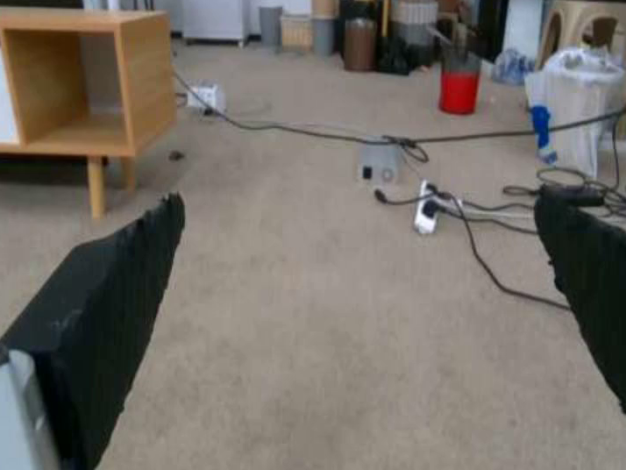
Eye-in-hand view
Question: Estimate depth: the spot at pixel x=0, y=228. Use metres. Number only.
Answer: 1.15

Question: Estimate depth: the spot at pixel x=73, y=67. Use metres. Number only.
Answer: 1.29

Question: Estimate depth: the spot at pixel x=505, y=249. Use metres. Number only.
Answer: 1.07

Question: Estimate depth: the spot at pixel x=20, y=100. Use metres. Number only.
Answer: 1.10

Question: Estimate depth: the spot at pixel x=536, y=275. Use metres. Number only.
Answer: 0.98

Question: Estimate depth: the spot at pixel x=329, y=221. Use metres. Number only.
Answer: 1.20

